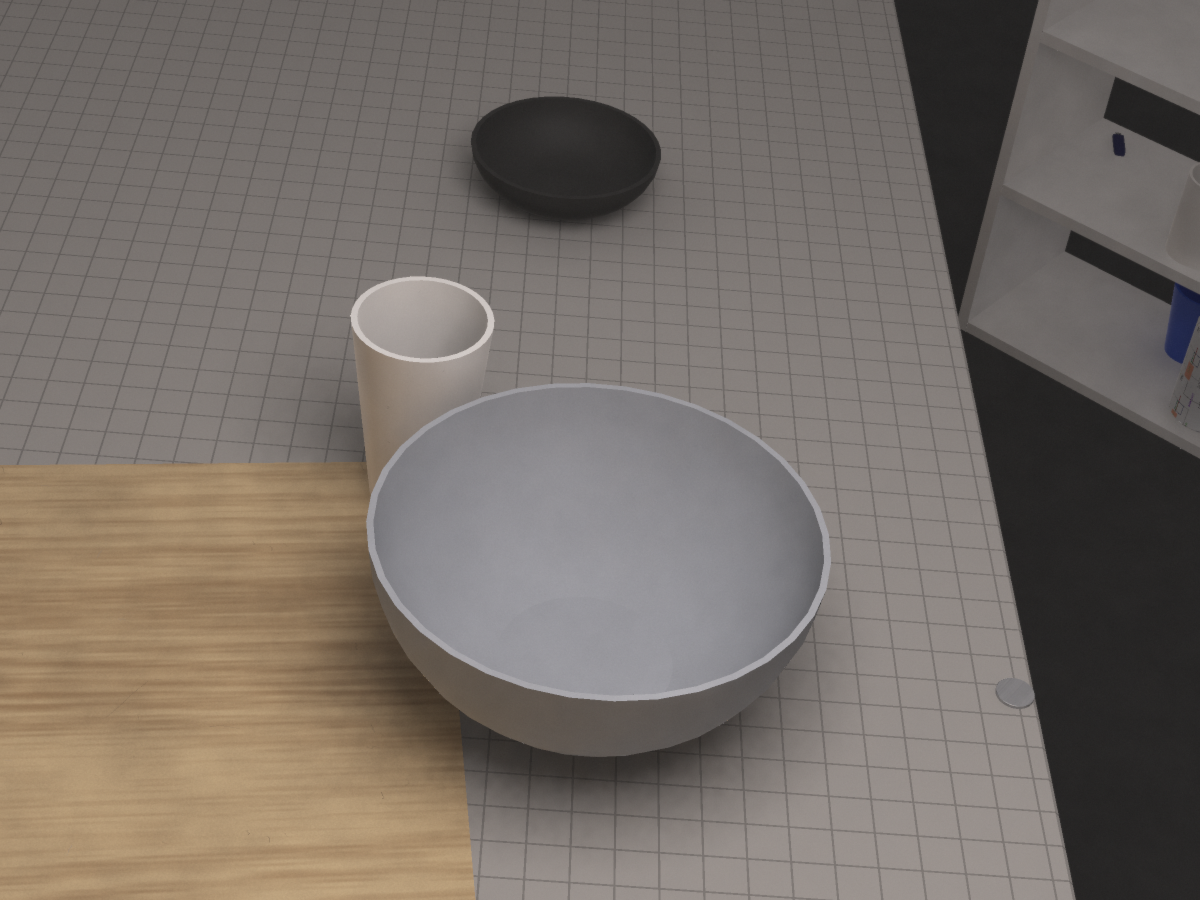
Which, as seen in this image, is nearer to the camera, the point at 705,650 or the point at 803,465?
the point at 705,650

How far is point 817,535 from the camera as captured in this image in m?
0.879

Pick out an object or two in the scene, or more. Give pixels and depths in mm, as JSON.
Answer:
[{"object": "cup", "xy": [409, 382], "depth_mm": 919}]

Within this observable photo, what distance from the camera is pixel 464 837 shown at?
838 mm

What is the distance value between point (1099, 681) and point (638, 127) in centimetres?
99.9

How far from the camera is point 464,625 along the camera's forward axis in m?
0.918

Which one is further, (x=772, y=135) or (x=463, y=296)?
(x=772, y=135)

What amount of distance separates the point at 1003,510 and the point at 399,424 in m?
1.351

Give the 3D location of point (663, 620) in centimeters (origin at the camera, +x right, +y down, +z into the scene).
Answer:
(3.0, 8.0, 93.7)

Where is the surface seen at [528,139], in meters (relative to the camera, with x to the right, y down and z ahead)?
(-0.044, -0.191, 1.236)

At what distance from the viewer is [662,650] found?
925 millimetres

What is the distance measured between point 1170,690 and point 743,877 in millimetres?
1265

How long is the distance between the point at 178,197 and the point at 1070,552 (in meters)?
1.243

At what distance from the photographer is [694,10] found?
140.9cm

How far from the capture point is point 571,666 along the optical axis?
91.2 cm

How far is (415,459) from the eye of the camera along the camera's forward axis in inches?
35.52

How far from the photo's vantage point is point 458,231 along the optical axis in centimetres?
117.6

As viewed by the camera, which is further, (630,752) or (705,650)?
(705,650)
